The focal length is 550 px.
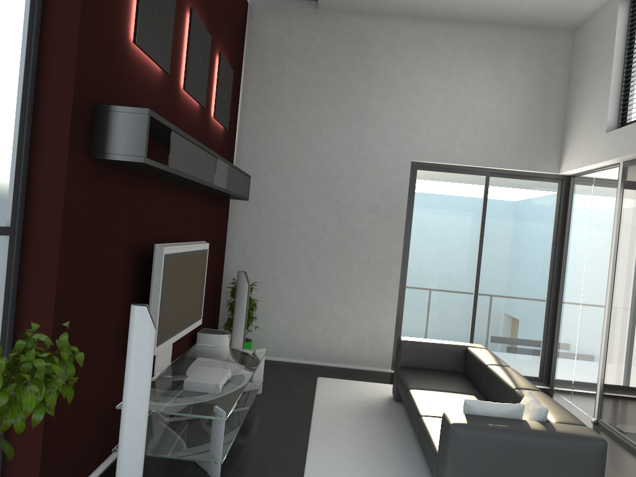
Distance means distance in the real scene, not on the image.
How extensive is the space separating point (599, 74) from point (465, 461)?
4.78m

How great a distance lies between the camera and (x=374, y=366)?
7007mm

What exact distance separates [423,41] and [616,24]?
2158 millimetres

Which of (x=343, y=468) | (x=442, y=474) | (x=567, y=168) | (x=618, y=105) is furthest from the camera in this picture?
(x=567, y=168)

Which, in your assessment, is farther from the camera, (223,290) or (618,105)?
(223,290)

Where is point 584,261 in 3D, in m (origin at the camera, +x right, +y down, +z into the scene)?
(3.07, 0.26, 6.34)

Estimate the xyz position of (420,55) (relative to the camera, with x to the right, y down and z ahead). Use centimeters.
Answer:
(129, -231, 695)

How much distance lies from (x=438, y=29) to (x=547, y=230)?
291cm

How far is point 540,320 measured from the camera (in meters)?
7.05

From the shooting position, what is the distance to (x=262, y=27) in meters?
7.01

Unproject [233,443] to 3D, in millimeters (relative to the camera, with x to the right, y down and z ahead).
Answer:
(-649, 1584, 4250)

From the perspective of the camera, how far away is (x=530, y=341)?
7062 mm

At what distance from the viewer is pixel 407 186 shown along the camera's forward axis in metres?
6.97

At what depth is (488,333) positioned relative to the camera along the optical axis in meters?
7.08

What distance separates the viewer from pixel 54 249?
281 cm

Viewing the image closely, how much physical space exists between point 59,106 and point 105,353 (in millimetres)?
1583

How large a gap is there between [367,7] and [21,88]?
5.03m

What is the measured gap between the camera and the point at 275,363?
6908 mm

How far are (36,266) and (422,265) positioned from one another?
509cm

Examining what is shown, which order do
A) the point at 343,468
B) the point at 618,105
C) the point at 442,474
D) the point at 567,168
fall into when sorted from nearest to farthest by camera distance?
the point at 442,474, the point at 343,468, the point at 618,105, the point at 567,168

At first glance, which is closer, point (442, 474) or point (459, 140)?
point (442, 474)

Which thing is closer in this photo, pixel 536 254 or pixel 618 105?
pixel 618 105

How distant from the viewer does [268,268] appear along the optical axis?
7043mm
